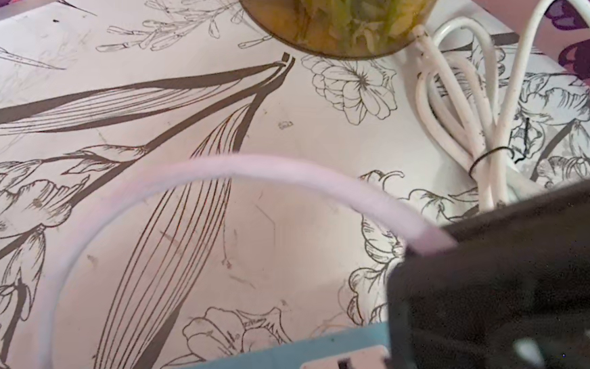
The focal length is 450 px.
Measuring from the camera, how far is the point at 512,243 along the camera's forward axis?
5.1 centimetres

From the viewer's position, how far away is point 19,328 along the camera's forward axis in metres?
0.18

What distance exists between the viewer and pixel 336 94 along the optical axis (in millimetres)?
282

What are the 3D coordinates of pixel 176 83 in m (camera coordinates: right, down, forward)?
(-0.071, -0.056, 0.264)

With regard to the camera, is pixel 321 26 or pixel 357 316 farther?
pixel 321 26

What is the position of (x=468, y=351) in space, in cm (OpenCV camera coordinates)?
(2.0, 1.8, 5.5)

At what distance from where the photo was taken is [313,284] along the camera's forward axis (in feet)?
0.71

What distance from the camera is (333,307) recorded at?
21.3cm

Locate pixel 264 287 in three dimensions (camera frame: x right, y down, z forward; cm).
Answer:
(-1.5, 4.4, 21.2)

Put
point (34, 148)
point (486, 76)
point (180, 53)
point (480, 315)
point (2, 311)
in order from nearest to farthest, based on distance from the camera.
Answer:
1. point (480, 315)
2. point (2, 311)
3. point (34, 148)
4. point (180, 53)
5. point (486, 76)

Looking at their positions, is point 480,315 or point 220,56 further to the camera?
point 220,56

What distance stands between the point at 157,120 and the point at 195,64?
0.05 meters

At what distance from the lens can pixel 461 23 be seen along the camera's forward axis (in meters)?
0.32

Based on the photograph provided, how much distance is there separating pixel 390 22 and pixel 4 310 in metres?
0.25

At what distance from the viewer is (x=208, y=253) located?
21.5 cm

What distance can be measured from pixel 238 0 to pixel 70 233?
18.8 centimetres

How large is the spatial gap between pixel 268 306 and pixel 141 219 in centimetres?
7.2

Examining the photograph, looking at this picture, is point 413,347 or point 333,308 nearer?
point 413,347

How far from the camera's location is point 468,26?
0.32 metres

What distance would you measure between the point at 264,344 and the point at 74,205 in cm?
10.9

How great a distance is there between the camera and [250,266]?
215 mm

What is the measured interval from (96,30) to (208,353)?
197 millimetres

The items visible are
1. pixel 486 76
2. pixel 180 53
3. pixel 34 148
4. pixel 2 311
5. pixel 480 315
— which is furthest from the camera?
pixel 486 76
